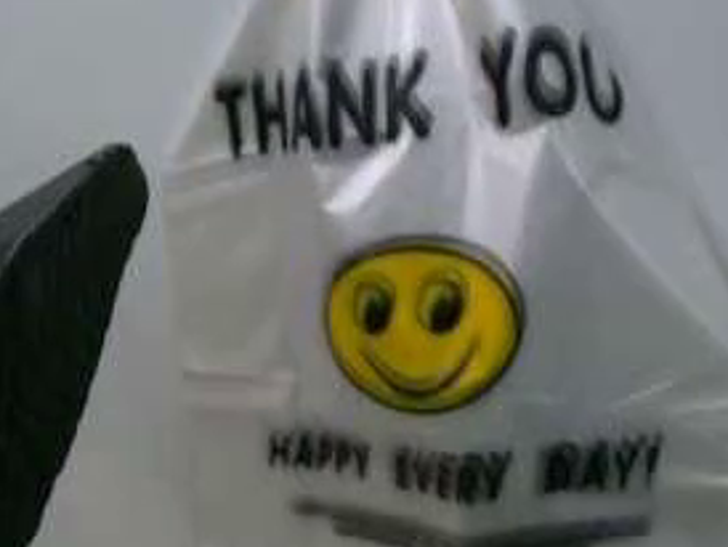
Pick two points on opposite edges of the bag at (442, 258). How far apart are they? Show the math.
Physical span: about 29.3 cm
Endpoints: (174, 283), (709, 235)
Span in pixels = sqrt((709 - 174)^2 + (283 - 235)^2) = 537 px
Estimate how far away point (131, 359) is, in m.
0.520
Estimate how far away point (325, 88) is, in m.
0.439
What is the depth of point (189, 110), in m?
0.489
